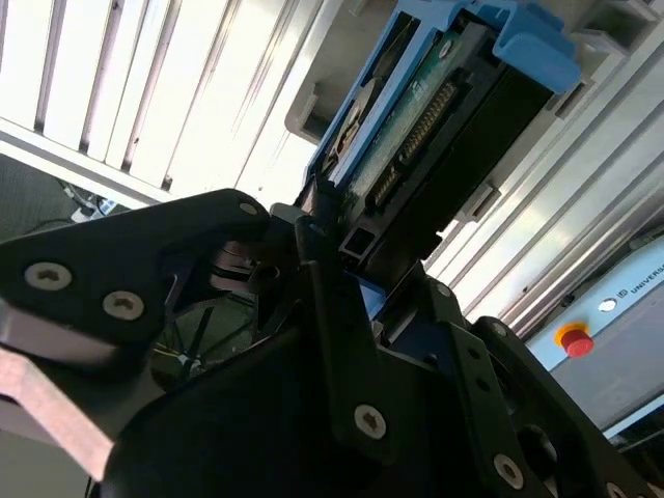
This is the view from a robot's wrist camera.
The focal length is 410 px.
Which object has the greater depth, pixel 181,227 or pixel 44,25? Reply in plain English.
Comparing how far pixel 181,227 and pixel 44,25 are from the camera, the farther is pixel 44,25.

Quick one: the disk located at 436,115 nearer the lens than pixel 294,133? Return a boolean.
True

Would you say pixel 118,158 or pixel 303,276 is farther from the camera? Reply in plain English.
Out of pixel 118,158 and pixel 303,276, the one further from the camera is pixel 118,158.

In this picture, how far from the camera is pixel 87,203? Reply in plain English.
Pixel 87,203 has a depth from the camera of 131 centimetres.

i need the depth for pixel 624,42
Reply in plain English.
Measured from the camera, pixel 624,42 is 30 centimetres away.

